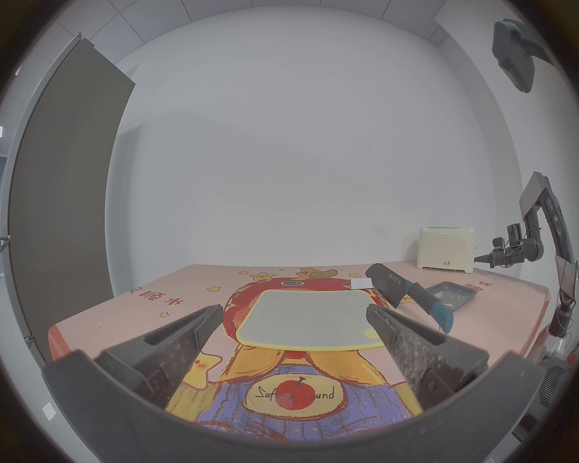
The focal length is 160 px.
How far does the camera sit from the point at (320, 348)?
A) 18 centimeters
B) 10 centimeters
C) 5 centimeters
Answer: A) 18 centimeters
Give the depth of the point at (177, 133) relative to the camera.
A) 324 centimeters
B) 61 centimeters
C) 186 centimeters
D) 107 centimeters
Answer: B) 61 centimeters
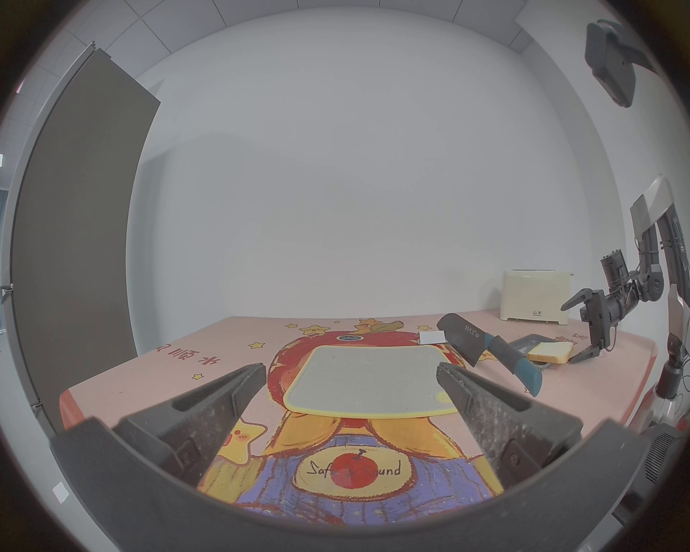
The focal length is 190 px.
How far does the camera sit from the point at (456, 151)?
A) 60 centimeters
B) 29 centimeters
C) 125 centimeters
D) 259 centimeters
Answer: A) 60 centimeters
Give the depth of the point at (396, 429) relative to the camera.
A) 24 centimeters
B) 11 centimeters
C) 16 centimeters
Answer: C) 16 centimeters
